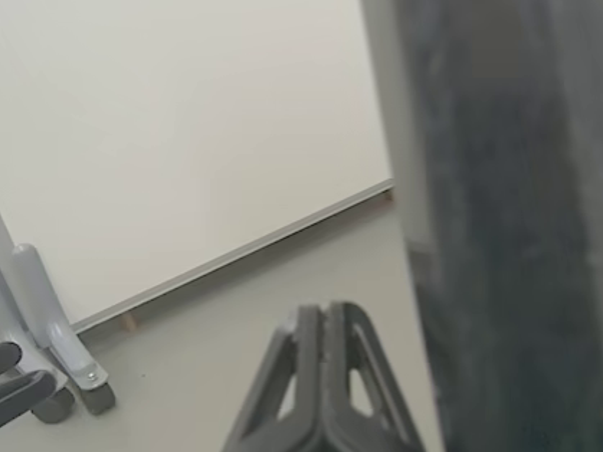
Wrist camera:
Comparing how far pixel column 218, row 131 and pixel column 81, row 387 are from the camera, the nearer is pixel column 81, row 387.
The camera's distance to pixel column 55, row 164 comes out to 1.2 m.
From the viewpoint of this photo, pixel column 28, row 285 is 1.2 m away.
Pixel column 41, row 134 sits 1.2 m from the camera.
From where the picture was taken, pixel column 189, row 124 is about 1.3 m away.
Pixel column 361, row 196 sits 1.5 m from the camera.
